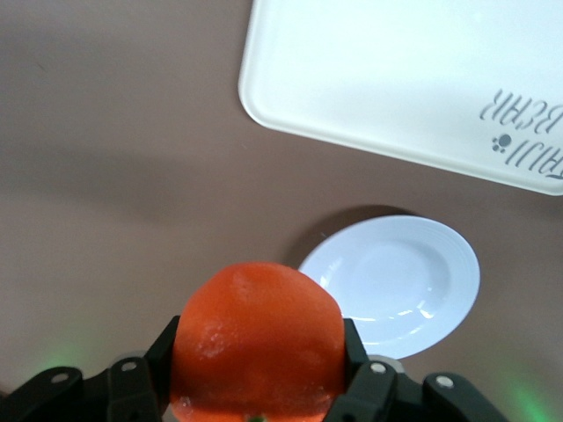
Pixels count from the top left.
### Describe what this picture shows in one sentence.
A black gripper holds an orange-coloured fruit above a brownish surface with a small white round dish and a white rectangular tray on it.

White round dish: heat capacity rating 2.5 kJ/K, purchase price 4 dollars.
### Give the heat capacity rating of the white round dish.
2.5 kJ/K

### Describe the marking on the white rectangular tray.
Dark lettering and a paw-print-like mark

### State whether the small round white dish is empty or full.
Empty

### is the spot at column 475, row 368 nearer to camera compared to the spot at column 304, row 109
no

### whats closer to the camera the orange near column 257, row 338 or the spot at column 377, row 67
The orange near column 257, row 338 is in front.

